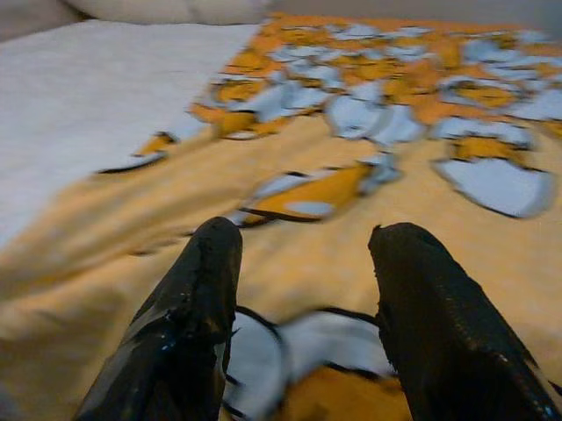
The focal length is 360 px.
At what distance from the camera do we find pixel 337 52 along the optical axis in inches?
34.47

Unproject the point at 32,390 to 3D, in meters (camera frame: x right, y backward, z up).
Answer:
(-0.243, -0.351, -0.178)

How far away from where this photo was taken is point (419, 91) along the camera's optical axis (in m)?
0.650

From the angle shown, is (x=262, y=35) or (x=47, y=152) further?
(x=262, y=35)

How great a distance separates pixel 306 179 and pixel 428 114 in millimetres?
287

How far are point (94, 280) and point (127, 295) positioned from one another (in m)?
0.033

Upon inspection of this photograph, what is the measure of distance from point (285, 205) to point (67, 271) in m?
0.207

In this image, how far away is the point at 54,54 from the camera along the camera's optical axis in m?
0.906

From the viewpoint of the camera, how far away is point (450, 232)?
0.351 metres

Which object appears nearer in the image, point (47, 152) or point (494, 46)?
point (47, 152)

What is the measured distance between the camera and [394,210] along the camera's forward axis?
37.4 cm

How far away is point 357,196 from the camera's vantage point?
0.381m

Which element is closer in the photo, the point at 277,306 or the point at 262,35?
the point at 277,306

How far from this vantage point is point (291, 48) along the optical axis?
913mm

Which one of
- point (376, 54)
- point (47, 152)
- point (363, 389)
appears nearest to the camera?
point (363, 389)

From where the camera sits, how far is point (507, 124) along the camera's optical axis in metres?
0.533

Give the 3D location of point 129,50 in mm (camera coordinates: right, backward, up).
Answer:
(-396, -933, 418)

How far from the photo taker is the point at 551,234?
1.150 ft

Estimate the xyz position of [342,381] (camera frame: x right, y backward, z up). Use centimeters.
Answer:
(5.2, -29.5, -14.3)

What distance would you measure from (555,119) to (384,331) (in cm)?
63.0

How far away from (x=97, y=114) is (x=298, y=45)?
55.8cm

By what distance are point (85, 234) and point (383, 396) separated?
29.5 cm

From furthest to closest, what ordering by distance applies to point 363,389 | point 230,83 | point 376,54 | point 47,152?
point 376,54, point 230,83, point 47,152, point 363,389
